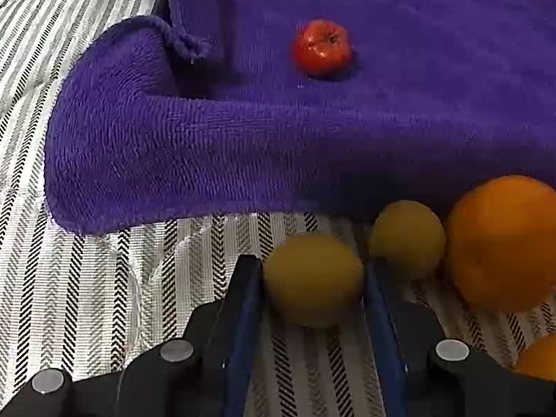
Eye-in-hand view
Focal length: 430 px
> Trimming the image upward from its lower edge, which of the yellow-green fruit located at column 313, row 280 or the small red fruit located at column 321, row 47 is the last to be trimmed off?
a. the small red fruit
b. the yellow-green fruit
a.
> If this photo were flipped upside down, would the small red fruit located at column 321, row 47 appear below the large orange located at column 510, row 242?
a. yes
b. no
a.
> With +z pointing forward from the camera, does the yellow-green fruit located at column 313, row 280 have the lesser z coordinate compared with the small red fruit located at column 321, row 47?
a. no
b. yes
b.
> To push the small red fruit located at column 321, row 47 closer to the large orange located at column 510, row 242, which way in the camera image should the gripper shove it, right or left?
a. left
b. right
b.
> Hauling the yellow-green fruit located at column 313, row 280 over to the large orange located at column 510, row 242, which side of the yellow-green fruit located at column 313, row 280 is the leading side, left or right?
a. right
b. left
a.
> Which would a lidar pulse from the camera bounce back from later: the yellow-green fruit located at column 313, row 280 or the small red fruit located at column 321, row 47?
a. the yellow-green fruit
b. the small red fruit
b.
